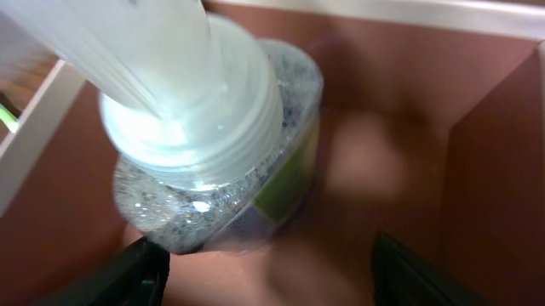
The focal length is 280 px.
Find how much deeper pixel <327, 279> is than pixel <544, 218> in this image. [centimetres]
6.8

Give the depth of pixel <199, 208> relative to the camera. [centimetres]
7.7

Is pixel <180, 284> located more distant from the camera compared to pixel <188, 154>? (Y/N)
Y.

